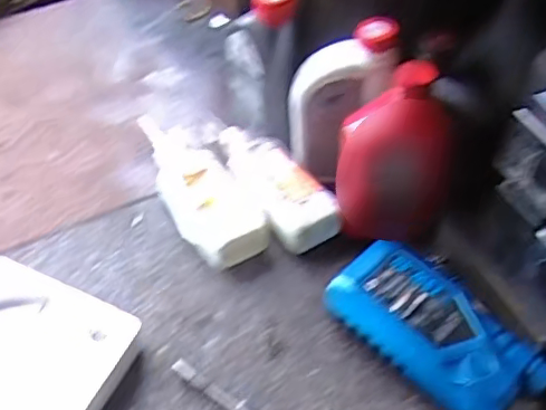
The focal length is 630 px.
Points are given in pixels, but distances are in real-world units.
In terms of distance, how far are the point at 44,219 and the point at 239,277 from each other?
0.283 m

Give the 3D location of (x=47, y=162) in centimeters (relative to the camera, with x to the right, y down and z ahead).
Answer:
(-32.2, -6.0, 89.8)

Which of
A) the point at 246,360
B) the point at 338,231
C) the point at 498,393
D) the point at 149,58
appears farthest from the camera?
the point at 149,58

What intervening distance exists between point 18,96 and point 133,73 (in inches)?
7.30

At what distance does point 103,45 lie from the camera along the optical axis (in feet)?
3.607

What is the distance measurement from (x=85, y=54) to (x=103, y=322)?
573 mm

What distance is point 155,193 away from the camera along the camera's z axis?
855 mm

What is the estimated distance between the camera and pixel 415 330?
0.672 meters

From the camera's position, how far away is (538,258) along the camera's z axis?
66.7 cm

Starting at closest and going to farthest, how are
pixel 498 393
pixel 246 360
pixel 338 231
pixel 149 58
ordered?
pixel 498 393 → pixel 246 360 → pixel 338 231 → pixel 149 58

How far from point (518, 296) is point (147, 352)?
16.95 inches

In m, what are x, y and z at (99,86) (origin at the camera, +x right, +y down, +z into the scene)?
(-0.276, -0.188, 1.008)

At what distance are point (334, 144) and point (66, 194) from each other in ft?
1.214

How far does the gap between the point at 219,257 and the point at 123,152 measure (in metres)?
0.245

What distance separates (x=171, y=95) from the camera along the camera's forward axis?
1.009 metres

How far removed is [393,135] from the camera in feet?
2.280

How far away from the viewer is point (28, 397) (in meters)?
0.638

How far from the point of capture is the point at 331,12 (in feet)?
2.439

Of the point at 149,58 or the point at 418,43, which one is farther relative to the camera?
the point at 149,58

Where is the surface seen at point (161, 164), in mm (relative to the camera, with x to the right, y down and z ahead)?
(-154, -55, 869)

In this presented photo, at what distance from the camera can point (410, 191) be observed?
2.461 feet

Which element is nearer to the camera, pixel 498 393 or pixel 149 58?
pixel 498 393

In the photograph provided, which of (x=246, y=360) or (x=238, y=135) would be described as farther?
(x=238, y=135)
